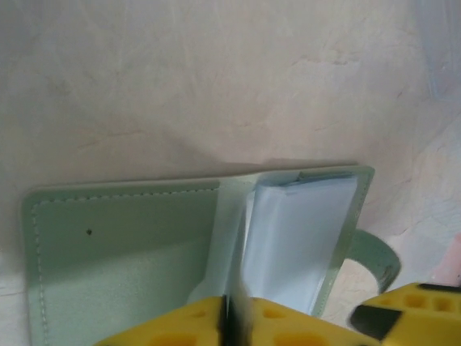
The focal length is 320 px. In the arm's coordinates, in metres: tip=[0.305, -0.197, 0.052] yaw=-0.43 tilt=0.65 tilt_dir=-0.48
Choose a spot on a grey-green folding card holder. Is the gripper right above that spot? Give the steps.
Grey-green folding card holder: pixel (119, 253)
Spot straight below the gripper: (179, 256)
Offset right in the picture ≈ -0.019 m
Offset up in the picture ≈ 0.011 m
Picture right, in the arm's axes = (cos(yaw), sin(yaw)) = (cos(-0.43), sin(-0.43)) = (0.909, -0.417)
Picture up, in the arm's axes = (-sin(yaw), cos(yaw)) = (0.417, 0.909)
Move = offset right · picture right + offset up · picture up = -0.019 · (0.909, -0.417) + 0.011 · (0.417, 0.909) = (-0.013, 0.018) m
Target = tip + move = (0.305, -0.197) + (-0.013, 0.018) = (0.292, -0.179) m
Length of the move = √((-0.013)² + 0.018²) = 0.022 m
Lined up (within 0.02 m)? 0.022 ≥ 0.02, so no
